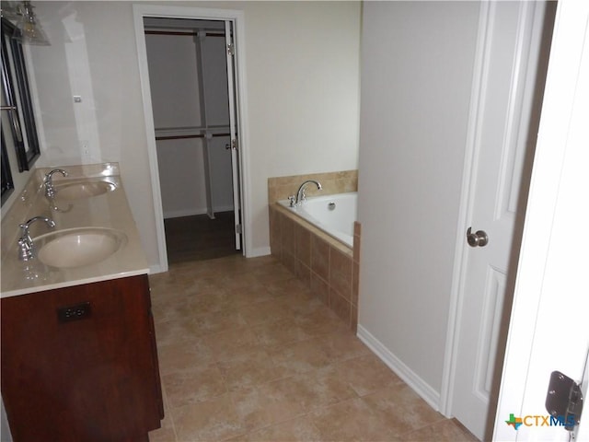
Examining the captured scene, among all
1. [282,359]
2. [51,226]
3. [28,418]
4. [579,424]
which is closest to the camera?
[579,424]

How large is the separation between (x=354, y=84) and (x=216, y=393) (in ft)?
9.47

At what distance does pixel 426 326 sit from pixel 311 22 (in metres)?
2.71

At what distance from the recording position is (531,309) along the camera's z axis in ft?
2.31

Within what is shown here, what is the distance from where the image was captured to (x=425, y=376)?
6.97ft

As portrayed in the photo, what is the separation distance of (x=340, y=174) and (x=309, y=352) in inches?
78.4

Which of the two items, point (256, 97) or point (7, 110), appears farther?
point (256, 97)

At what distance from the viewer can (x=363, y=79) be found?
232 cm

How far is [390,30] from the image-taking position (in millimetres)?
2080

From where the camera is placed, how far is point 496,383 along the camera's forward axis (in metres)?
1.74

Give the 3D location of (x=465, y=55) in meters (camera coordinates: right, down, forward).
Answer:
(0.66, -0.64, 1.68)

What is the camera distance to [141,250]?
1.77 metres

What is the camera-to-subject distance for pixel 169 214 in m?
5.32

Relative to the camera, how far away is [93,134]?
3254 mm

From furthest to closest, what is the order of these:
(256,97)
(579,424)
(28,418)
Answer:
1. (256,97)
2. (28,418)
3. (579,424)

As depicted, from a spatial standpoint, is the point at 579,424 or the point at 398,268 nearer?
the point at 579,424

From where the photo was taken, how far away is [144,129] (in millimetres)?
3385

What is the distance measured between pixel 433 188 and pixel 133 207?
2496 mm

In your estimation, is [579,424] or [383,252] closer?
[579,424]

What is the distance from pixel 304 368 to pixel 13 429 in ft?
4.45

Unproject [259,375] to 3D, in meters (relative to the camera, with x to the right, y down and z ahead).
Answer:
(-0.19, 0.84, 2.36)

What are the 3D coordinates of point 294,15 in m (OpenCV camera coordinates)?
(0.00, -1.69, 3.57)

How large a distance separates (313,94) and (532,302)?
3.35m
